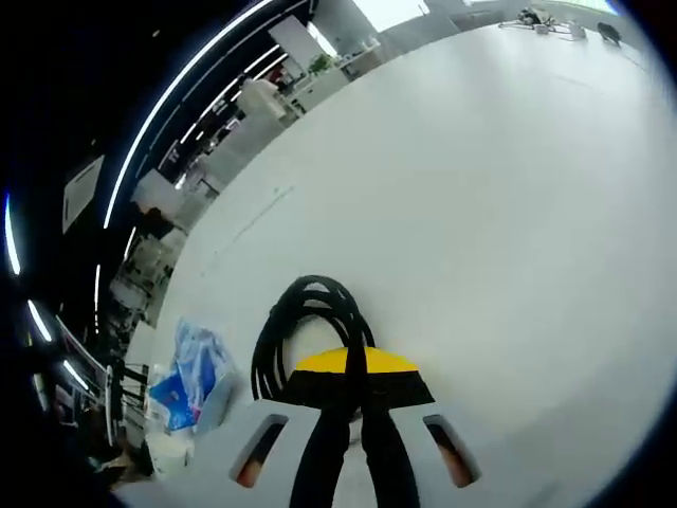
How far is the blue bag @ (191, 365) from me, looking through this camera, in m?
0.172 m.
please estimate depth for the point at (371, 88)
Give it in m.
0.495 m.
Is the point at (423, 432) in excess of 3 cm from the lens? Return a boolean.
True
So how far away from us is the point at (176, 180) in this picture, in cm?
256.8 cm.
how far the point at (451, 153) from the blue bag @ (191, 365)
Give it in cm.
34.7 cm.
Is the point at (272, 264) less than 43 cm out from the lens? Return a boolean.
True
